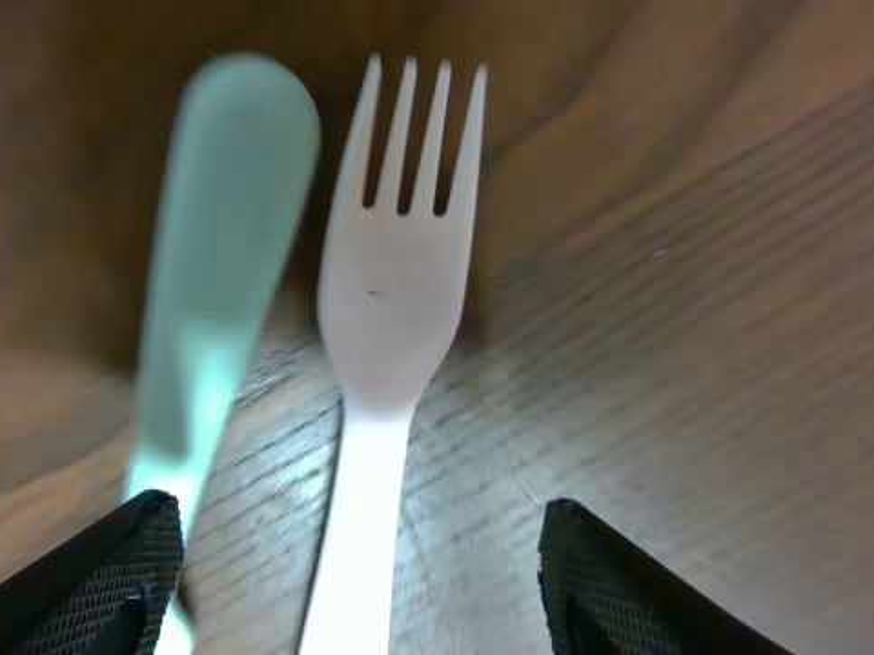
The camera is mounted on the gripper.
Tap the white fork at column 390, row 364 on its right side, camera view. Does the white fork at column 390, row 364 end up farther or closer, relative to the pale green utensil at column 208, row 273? closer
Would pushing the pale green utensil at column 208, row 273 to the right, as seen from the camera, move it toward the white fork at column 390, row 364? yes
